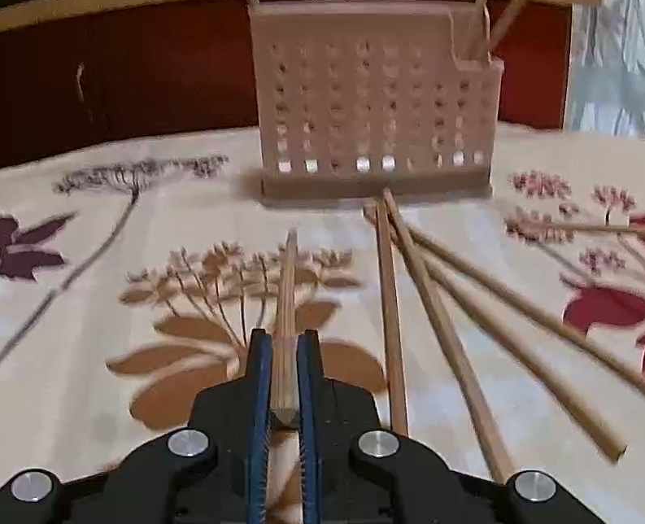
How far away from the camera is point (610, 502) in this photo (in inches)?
6.06

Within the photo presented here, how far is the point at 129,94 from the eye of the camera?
2.404 feet

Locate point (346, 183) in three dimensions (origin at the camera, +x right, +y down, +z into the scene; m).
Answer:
(0.018, -0.058, 0.367)

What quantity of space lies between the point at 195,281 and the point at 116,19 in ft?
1.938

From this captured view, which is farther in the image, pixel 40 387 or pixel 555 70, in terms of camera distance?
pixel 555 70

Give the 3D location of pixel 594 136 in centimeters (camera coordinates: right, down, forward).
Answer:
(33.3, -14.5, 53.3)

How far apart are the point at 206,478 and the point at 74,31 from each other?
82.1 centimetres

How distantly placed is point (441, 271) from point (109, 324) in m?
0.191

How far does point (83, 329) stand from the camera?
249 mm

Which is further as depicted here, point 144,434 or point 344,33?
point 344,33

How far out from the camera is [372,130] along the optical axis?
34.5 cm

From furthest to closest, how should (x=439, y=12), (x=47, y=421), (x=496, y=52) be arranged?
1. (x=496, y=52)
2. (x=439, y=12)
3. (x=47, y=421)

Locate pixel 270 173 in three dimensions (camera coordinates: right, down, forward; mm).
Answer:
(-38, -65, 364)

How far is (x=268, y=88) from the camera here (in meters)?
0.328

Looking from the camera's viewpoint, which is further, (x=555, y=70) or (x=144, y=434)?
(x=555, y=70)

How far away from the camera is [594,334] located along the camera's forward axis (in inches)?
9.41

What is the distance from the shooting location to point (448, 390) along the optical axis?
0.213 m

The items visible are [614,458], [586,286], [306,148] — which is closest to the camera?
[614,458]

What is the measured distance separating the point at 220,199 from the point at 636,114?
1.513 meters

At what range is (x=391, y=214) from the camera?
0.346 metres

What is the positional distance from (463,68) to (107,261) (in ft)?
0.916

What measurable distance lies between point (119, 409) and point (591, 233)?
328 mm

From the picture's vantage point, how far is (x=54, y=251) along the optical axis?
1.051 ft
